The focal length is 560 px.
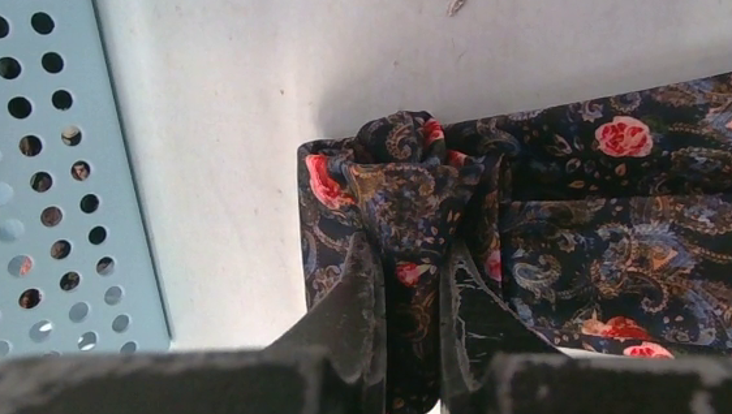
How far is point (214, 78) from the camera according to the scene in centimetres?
21.1

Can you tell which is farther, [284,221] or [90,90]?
[90,90]

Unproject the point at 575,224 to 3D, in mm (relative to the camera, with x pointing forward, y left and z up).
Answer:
(127, -49, -4)

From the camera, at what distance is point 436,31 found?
146 mm

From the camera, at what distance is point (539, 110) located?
0.434ft

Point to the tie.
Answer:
(655, 197)

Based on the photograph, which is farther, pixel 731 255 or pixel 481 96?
pixel 481 96

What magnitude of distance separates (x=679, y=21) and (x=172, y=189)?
21.1 cm

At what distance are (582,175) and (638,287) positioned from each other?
2.9 centimetres

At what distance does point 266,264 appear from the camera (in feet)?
0.751

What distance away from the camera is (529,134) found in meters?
0.134

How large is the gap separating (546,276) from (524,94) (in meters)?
0.046

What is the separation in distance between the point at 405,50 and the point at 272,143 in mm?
68

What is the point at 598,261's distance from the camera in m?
0.126

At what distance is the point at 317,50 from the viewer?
0.175 m

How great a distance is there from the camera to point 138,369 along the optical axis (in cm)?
3.7

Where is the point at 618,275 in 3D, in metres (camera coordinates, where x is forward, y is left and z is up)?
(0.123, -0.058, -0.016)

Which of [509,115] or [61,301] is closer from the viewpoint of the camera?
[509,115]
